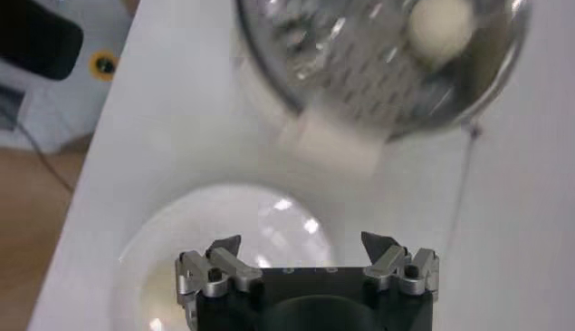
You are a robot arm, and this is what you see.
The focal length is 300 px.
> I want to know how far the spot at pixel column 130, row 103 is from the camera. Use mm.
404 mm
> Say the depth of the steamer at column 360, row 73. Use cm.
33.1 cm
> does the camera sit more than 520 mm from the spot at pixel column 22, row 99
yep
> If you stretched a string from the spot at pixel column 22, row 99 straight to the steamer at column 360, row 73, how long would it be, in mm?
934 mm
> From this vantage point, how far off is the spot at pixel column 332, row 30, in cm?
32.2 cm
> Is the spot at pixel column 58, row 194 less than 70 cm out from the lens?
nope
